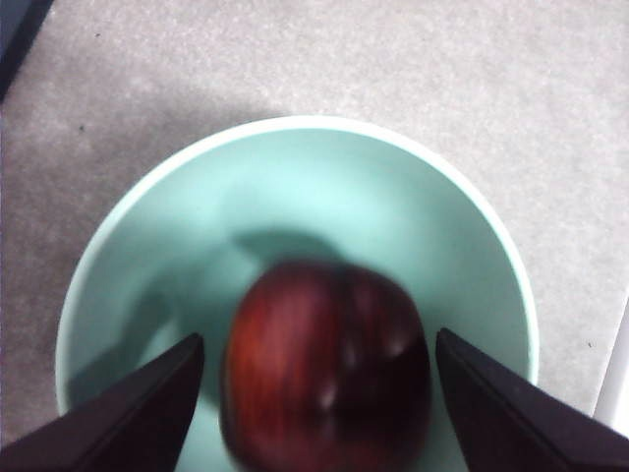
Prompt: Say which of the plum and the teal bowl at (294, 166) is closer to the gripper's fingertips.
Response: the plum

